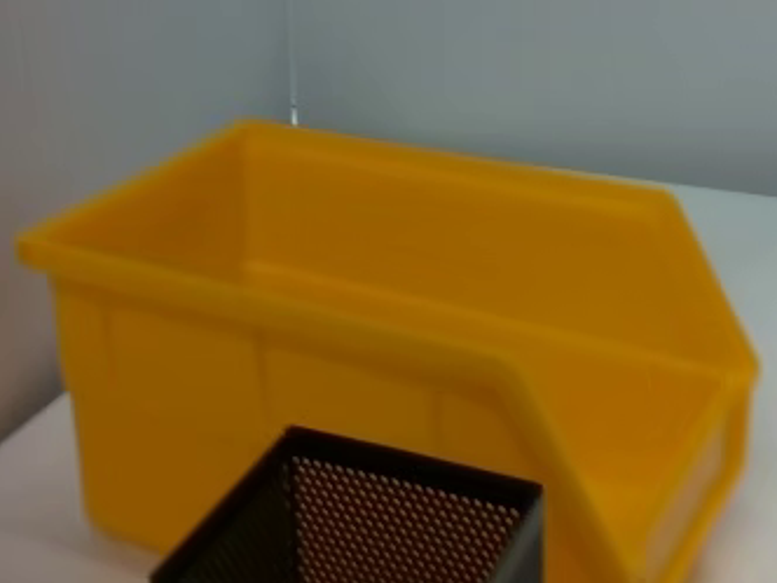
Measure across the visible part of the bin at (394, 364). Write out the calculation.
True size ≈ 25.6 cm
Edges: (20, 243), (735, 480)
Apparent size = √((735 - 20)² + (480 - 243)²) = 753 px
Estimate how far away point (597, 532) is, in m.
0.391
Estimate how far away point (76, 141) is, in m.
0.651
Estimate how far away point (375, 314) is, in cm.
57.0
